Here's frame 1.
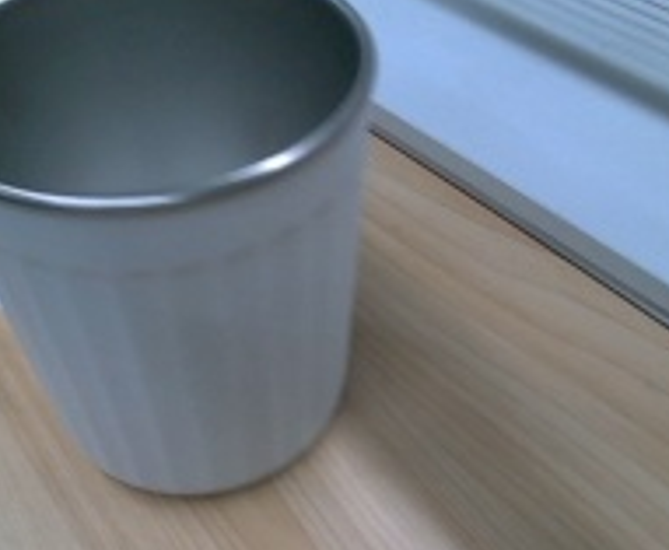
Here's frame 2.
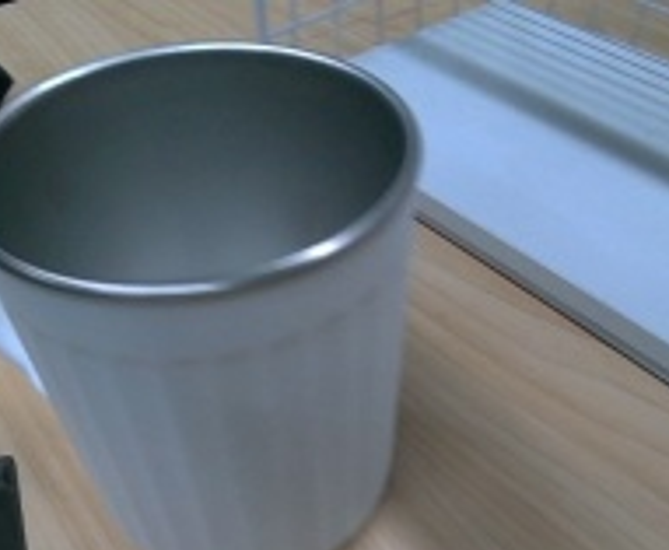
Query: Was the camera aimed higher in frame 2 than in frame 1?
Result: yes
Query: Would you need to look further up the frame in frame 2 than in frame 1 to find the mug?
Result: no
